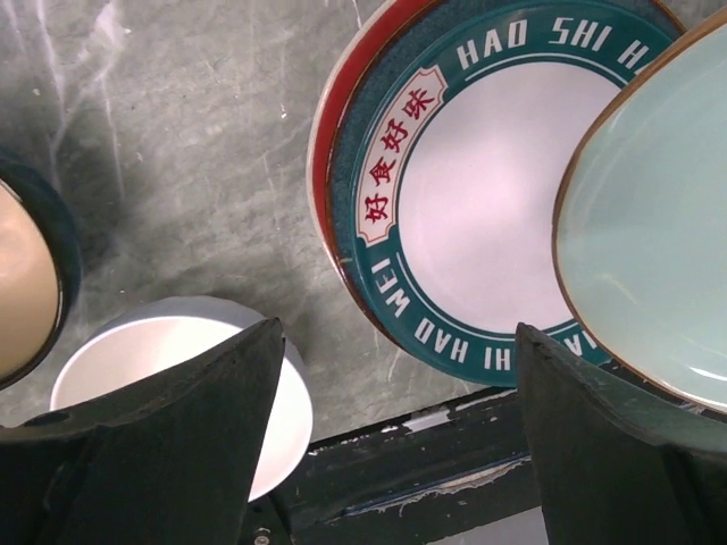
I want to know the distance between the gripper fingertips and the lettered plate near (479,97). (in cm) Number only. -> 14.0
